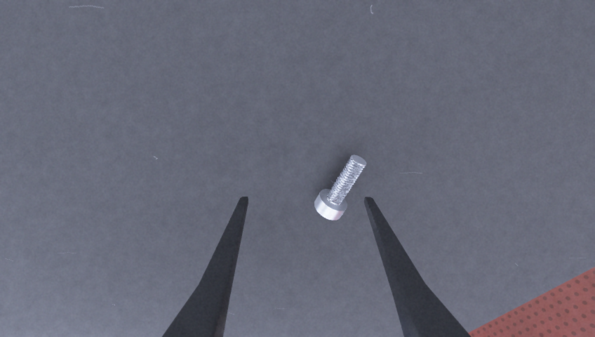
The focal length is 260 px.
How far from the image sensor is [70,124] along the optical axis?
5.48 inches

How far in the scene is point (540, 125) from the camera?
0.473ft

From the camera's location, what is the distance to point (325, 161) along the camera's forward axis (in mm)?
155

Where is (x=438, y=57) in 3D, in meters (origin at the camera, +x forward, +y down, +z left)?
(0.123, -0.053, -0.067)

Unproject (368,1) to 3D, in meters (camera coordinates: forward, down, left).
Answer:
(0.110, -0.071, -0.030)

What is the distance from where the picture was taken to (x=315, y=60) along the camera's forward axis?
0.123 metres

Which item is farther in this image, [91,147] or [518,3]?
[91,147]

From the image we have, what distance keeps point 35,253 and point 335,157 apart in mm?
239

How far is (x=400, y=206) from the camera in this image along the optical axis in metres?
0.177

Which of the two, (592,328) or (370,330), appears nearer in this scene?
(370,330)

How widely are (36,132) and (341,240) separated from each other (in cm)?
19.8

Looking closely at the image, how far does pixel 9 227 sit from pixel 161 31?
188 mm

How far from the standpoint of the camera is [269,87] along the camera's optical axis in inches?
5.11

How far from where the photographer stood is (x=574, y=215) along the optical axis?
18.5 centimetres

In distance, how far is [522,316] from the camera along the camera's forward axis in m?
0.458

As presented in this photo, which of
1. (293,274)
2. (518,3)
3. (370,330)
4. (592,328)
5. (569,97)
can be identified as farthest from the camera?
(592,328)

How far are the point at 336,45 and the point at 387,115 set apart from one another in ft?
0.151
